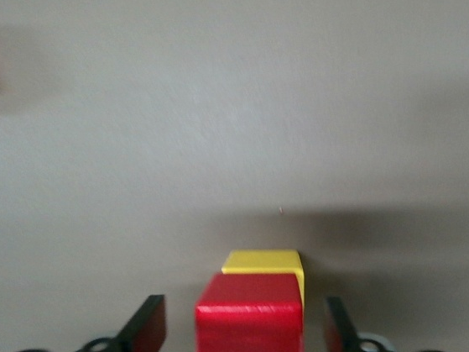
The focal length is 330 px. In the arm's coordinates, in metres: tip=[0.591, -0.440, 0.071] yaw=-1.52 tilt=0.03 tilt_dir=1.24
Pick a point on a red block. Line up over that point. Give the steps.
Red block: pixel (248, 313)
Going straight down, the gripper lands at: (244, 308)
Gap right in the picture ≈ 0.003 m
Gap up in the picture ≈ 0.004 m
Picture right, in the arm's axes = (cos(yaw), sin(yaw)) = (cos(-1.52), sin(-1.52)) = (0.051, -0.999)
Picture up, in the arm's axes = (-sin(yaw), cos(yaw)) = (0.999, 0.051)
Move = gap right × picture right + gap up × picture up = 0.003 × (0.051, -0.999) + 0.004 × (0.999, 0.051) = (0.004, -0.003) m
Goal = tip + move = (0.591, -0.440) + (0.004, -0.003) = (0.595, -0.443) m
Distance to move = √(0.004² + (-0.003)²) = 0.005 m
Lined up before the move (within 0.02 m)? 0.005 < 0.02, so yes
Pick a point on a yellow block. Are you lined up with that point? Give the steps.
Yellow block: pixel (242, 261)
Going straight down, the gripper lands at: (244, 308)
Gap right in the picture ≈ -0.007 m
Gap up in the picture ≈ 0.007 m
Picture right, in the arm's axes = (cos(yaw), sin(yaw)) = (cos(-1.52), sin(-1.52)) = (0.051, -0.999)
Picture up, in the arm's axes = (-sin(yaw), cos(yaw)) = (0.999, 0.051)
Move = gap right × picture right + gap up × picture up = -0.007 × (0.051, -0.999) + 0.007 × (0.999, 0.051) = (0.007, 0.007) m
Goal = tip + move = (0.591, -0.440) + (0.007, 0.007) = (0.598, -0.433) m
Distance to move = √(0.007² + 0.007²) = 0.010 m
Lined up (within 0.02 m)? 0.010 < 0.02, so yes
